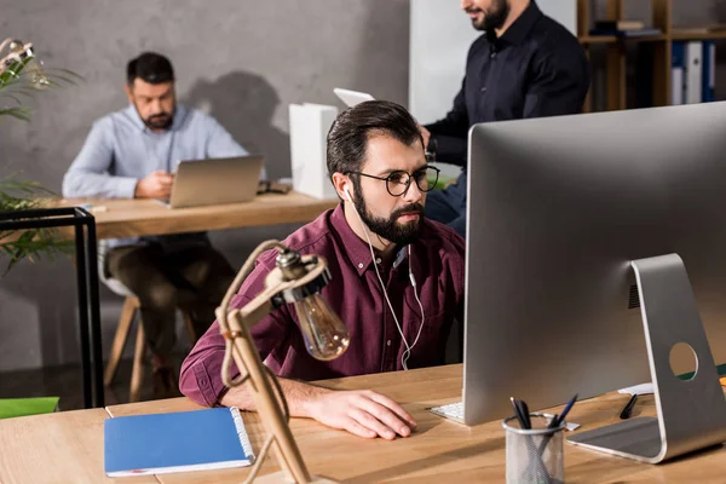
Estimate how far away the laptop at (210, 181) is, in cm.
401.6
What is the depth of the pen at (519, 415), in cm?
142.0
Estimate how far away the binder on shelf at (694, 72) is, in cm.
542.6
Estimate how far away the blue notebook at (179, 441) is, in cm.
162.8
